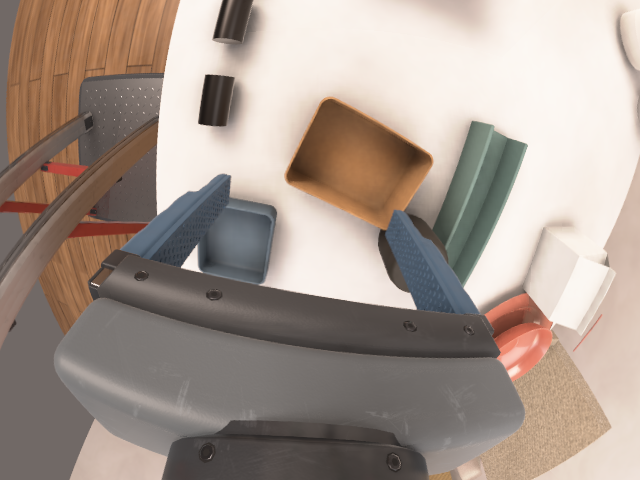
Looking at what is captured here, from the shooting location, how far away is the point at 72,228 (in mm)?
391

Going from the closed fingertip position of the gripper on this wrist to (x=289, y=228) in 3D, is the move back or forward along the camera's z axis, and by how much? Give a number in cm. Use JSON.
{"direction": "forward", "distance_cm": 12.2}

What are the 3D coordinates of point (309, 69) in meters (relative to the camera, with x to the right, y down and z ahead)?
(-0.011, -0.176, 0.240)

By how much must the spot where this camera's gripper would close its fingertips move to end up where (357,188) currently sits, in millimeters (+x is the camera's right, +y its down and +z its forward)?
(49, -32, 95)

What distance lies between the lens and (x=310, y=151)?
282 mm

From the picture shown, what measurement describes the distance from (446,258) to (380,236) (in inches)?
3.33

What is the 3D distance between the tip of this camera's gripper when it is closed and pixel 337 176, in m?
0.10

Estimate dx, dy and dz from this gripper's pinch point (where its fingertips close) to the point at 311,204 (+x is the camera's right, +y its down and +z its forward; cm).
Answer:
(-0.3, -1.5, 10.7)

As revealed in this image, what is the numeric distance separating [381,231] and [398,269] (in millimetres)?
65

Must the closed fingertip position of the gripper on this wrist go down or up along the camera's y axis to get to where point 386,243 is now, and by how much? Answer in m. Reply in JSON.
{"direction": "down", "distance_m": 0.031}

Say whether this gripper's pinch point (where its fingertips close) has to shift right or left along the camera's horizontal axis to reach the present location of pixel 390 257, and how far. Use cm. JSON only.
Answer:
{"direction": "right", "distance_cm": 7.9}

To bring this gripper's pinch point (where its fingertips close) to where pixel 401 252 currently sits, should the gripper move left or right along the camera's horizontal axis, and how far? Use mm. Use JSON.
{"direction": "right", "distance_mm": 62}

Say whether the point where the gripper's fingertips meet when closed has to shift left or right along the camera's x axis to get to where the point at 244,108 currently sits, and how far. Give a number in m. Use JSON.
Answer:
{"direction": "left", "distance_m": 0.074}

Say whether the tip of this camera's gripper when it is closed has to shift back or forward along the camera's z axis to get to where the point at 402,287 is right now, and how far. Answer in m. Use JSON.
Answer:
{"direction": "forward", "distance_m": 0.071}

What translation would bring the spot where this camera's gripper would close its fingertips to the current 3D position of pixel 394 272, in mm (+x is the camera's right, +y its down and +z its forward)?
(83, 60, 61)

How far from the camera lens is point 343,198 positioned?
0.29 metres

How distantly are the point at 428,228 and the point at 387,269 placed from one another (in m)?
0.07

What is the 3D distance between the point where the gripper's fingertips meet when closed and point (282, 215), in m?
0.12

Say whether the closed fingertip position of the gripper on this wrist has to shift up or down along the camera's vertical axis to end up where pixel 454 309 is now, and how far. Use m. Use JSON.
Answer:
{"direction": "down", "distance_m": 0.058}

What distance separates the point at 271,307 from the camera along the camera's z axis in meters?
0.07
